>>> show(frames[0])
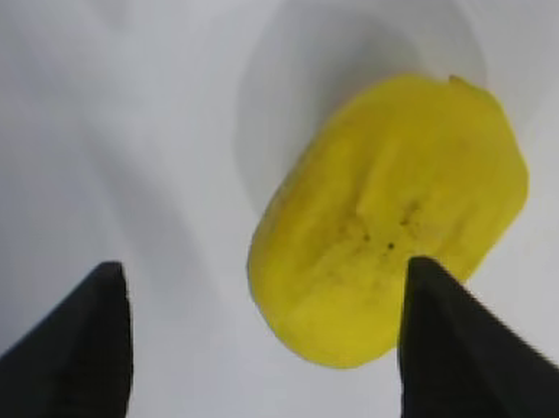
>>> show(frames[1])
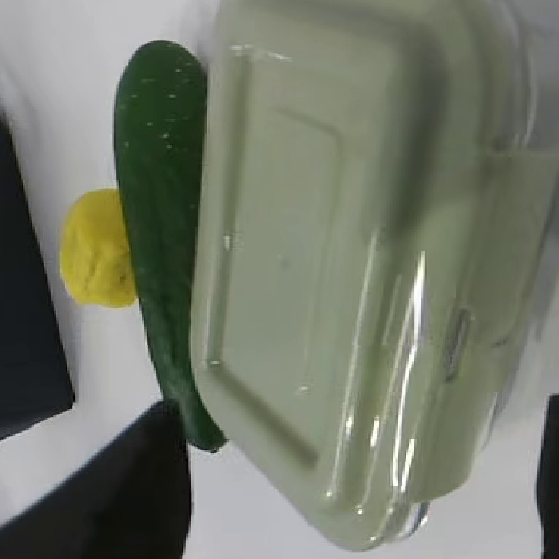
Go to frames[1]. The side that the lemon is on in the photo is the left.
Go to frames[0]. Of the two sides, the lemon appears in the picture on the right.
